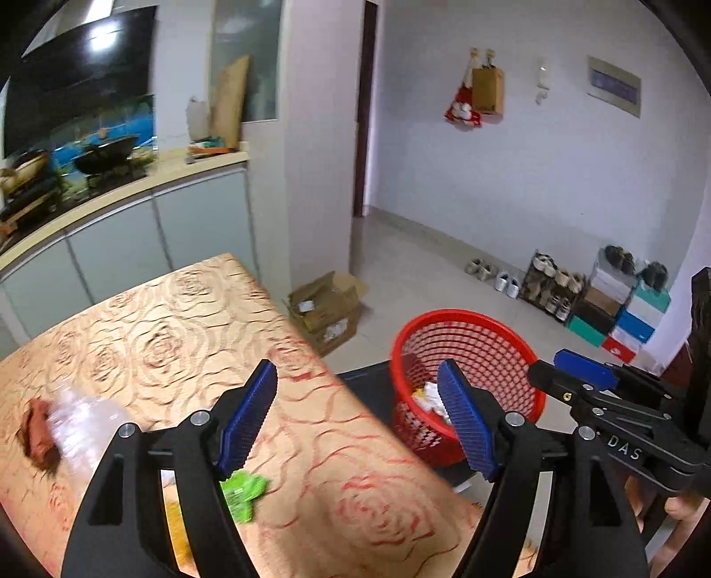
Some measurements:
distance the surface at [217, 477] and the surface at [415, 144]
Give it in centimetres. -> 222.0 centimetres
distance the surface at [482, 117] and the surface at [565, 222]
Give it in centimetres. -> 86.5 centimetres
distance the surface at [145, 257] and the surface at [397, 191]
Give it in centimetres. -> 194.6 centimetres
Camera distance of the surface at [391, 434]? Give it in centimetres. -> 22.4 centimetres
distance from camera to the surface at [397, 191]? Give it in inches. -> 85.8 inches
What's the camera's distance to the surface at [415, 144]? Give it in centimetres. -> 184.7 centimetres
